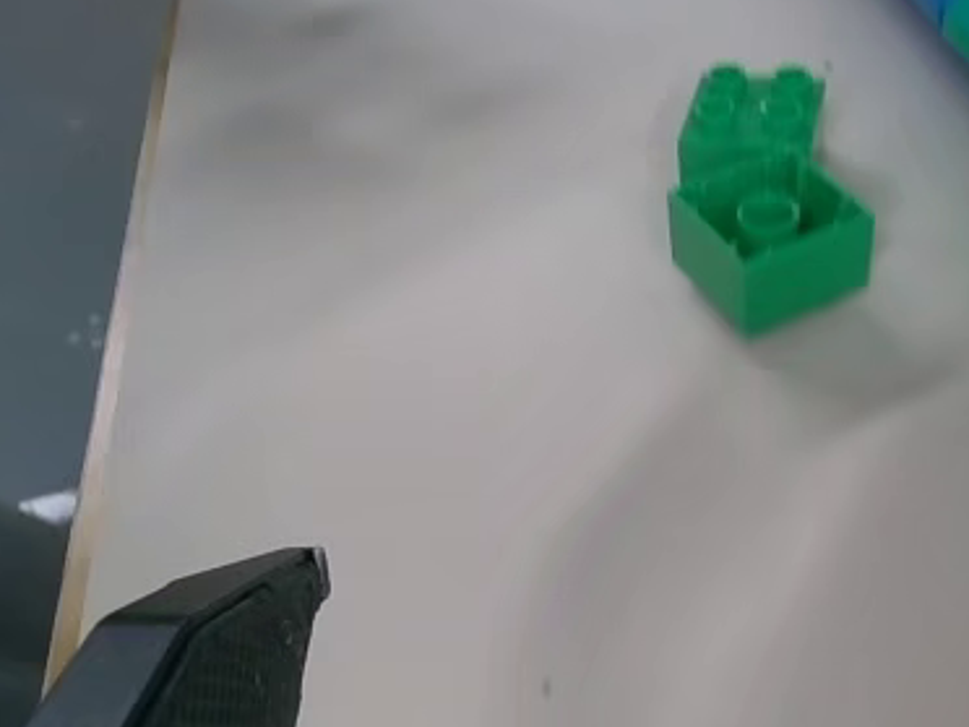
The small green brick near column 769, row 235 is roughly 0.04 m across.
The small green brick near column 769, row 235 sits 0.21 m from the camera.
